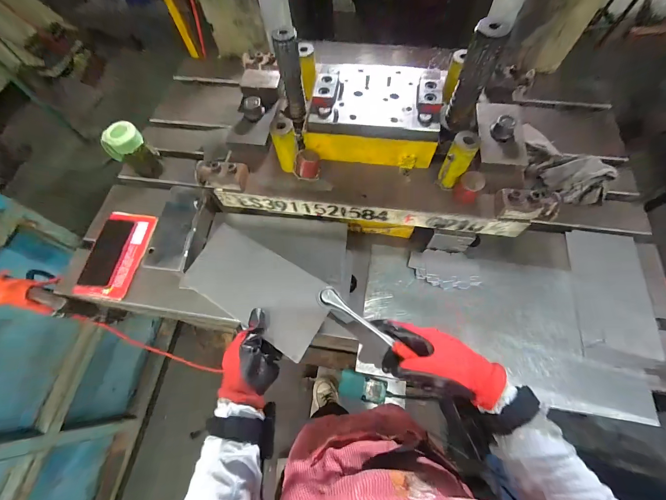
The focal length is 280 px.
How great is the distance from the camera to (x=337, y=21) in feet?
5.927

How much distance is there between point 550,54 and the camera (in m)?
0.774

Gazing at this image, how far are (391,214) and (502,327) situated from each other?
30.3 cm

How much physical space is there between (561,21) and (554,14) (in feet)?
0.091

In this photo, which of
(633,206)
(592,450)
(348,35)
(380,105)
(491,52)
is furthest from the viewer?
(348,35)

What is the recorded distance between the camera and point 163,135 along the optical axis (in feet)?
2.726

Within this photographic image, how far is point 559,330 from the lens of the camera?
53.9cm

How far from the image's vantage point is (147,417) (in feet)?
4.290

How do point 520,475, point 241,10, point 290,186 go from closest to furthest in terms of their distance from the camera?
point 520,475, point 290,186, point 241,10

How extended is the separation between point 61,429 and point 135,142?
96.7cm

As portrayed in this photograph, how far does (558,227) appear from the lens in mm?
640

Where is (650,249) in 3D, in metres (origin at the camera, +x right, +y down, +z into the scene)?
(0.678, -0.001, 0.609)

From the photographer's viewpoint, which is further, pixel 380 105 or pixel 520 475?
pixel 380 105

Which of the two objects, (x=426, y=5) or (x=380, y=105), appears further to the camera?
(x=426, y=5)

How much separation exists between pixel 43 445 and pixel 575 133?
1808 millimetres

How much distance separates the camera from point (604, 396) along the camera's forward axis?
19.34 inches

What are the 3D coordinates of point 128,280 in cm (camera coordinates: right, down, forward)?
(-43.8, 6.5, 61.1)

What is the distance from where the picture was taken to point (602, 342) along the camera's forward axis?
1.732ft

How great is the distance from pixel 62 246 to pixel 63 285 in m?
0.305

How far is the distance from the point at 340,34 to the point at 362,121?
5.830 feet

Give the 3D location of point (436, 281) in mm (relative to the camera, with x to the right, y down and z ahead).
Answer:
(208, 63, 573)

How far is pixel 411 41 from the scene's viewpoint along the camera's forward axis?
163.7 centimetres

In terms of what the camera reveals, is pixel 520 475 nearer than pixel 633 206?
Yes
